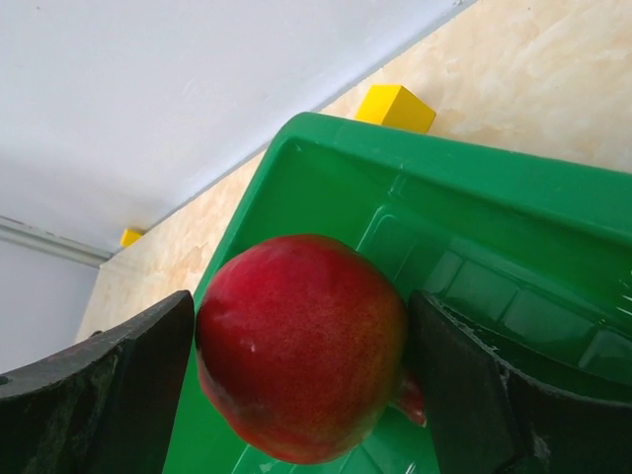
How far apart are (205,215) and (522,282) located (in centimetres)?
32.8

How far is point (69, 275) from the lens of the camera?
0.79m

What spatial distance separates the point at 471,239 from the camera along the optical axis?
0.15m

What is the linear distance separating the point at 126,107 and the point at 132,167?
0.12m

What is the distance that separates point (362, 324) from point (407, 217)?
0.255 feet

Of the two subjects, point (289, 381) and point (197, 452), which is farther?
point (197, 452)

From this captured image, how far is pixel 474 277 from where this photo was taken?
0.15 metres

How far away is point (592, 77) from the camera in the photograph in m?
0.15

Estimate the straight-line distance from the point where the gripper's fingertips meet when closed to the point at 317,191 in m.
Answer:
0.06

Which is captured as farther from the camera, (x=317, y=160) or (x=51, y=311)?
(x=51, y=311)

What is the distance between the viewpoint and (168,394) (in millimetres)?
116

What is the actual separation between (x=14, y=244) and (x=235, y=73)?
0.64 meters

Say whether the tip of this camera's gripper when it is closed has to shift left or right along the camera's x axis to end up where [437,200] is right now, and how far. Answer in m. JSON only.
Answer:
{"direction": "right", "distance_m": 0.041}

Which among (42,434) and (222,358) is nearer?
(42,434)

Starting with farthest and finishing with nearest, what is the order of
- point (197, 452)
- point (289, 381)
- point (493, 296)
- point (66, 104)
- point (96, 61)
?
point (66, 104) > point (96, 61) > point (197, 452) > point (493, 296) > point (289, 381)

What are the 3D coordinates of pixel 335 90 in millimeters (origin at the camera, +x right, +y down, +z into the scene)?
(14, -108, 316)

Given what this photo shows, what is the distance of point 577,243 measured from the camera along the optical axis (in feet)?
0.28

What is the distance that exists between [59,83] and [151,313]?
0.35 m

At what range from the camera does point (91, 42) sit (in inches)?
12.68

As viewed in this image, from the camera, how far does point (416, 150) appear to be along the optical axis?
115 mm

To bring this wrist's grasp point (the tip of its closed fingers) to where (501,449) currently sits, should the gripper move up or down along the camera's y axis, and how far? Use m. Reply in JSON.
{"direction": "down", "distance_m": 0.018}

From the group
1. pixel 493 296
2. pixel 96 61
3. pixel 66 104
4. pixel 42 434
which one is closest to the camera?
pixel 42 434

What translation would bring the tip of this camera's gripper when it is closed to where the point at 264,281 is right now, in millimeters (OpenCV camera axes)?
(-10, -9, -25)

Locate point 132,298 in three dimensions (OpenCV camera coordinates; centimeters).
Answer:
(-22.2, 7.5, 51.4)

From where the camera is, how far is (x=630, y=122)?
0.13 metres

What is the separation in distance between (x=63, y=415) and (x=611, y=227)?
9.5cm

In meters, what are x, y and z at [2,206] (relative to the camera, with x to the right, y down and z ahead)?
(-0.502, -0.048, 0.674)
